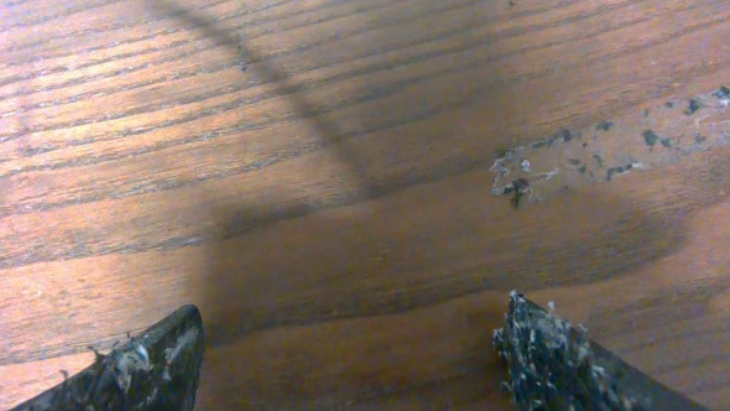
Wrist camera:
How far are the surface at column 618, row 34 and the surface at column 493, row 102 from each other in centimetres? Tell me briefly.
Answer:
approx 4.1 cm
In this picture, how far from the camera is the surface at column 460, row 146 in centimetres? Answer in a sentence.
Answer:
Its depth is about 10.6 cm.
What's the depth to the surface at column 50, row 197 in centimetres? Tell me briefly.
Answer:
Looks like 10.5 cm.
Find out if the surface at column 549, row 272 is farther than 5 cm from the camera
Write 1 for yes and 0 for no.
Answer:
1
